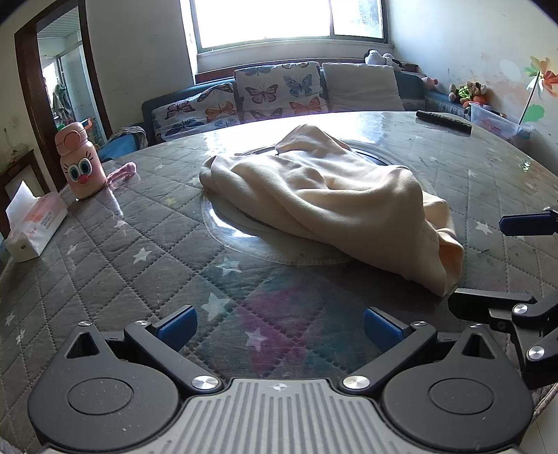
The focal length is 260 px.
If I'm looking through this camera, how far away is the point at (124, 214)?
13.1 inches
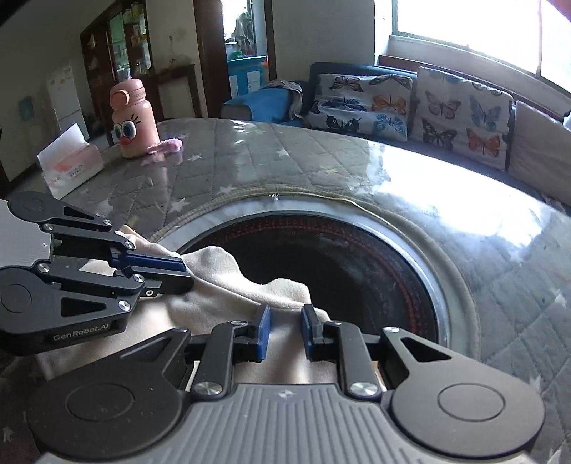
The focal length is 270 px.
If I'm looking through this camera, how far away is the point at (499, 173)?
42.4 inches
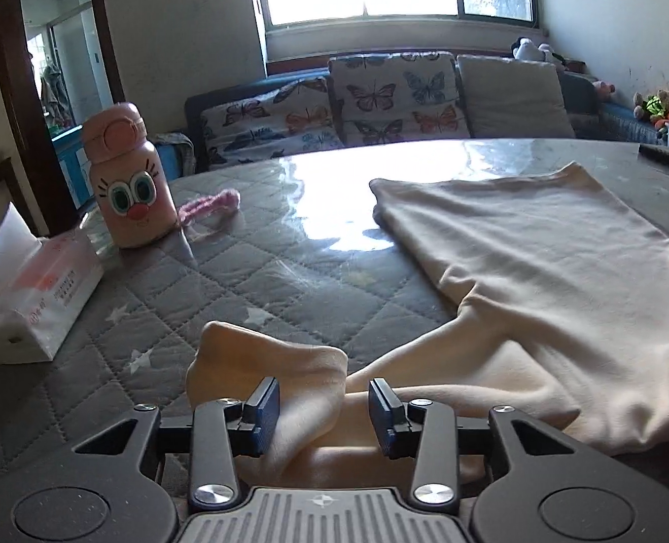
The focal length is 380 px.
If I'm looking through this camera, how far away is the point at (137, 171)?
13.2 inches
